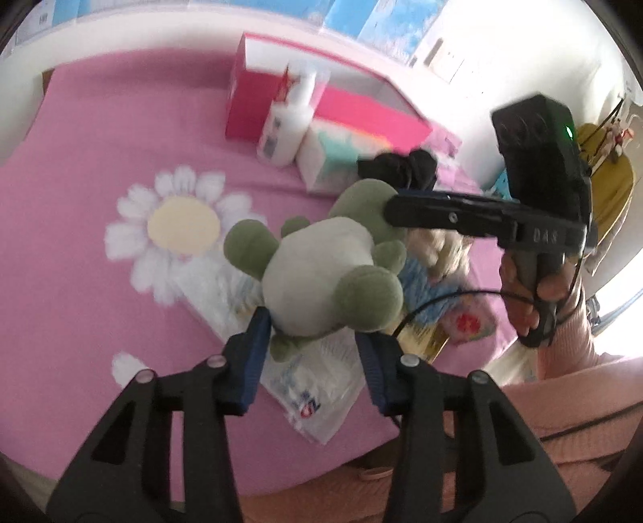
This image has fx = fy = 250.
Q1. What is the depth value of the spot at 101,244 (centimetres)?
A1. 13.8 centimetres

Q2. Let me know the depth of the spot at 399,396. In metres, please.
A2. 0.065 metres

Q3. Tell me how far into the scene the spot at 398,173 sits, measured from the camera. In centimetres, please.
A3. 21.0 centimetres

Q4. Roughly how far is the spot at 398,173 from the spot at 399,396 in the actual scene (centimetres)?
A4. 19.4 centimetres

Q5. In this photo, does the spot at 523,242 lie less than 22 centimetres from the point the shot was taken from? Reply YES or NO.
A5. YES

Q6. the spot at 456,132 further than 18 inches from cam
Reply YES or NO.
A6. YES

